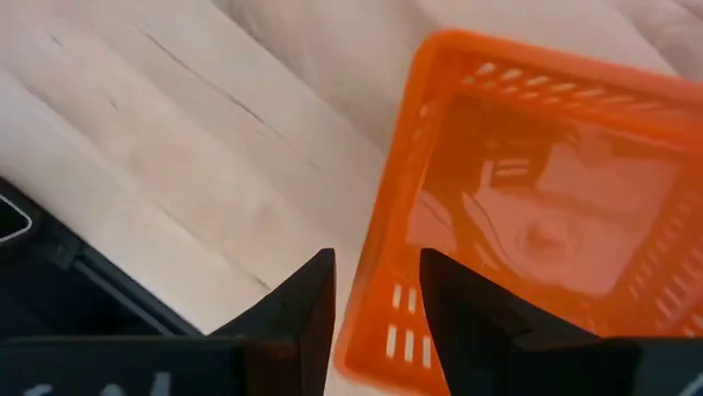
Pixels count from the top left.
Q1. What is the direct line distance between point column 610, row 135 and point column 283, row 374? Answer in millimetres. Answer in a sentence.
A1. The distance separating point column 610, row 135 and point column 283, row 374 is roughly 144 millimeters.

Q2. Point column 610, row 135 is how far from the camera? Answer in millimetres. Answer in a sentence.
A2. From where the picture was taken, point column 610, row 135 is about 132 millimeters away.

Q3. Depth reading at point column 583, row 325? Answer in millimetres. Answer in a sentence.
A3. The distance from the camera to point column 583, row 325 comes out to 156 millimeters.

